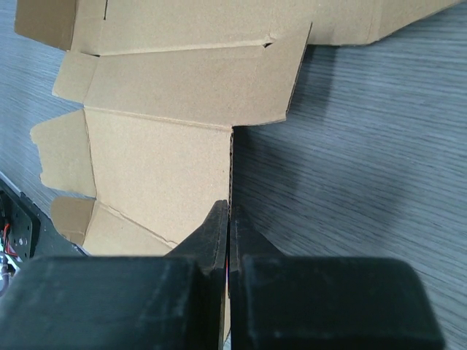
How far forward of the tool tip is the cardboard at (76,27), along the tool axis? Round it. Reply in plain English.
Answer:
0.21 m.
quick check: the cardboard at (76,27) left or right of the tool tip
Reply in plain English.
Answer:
I'm going with left.
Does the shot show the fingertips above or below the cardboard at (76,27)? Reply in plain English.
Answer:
In the shot, the fingertips are below the cardboard at (76,27).
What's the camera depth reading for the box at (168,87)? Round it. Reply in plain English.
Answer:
Roughly 0.20 m from the viewpoint.
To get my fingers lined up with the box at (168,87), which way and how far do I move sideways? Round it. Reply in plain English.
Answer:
0.04 m left or so.
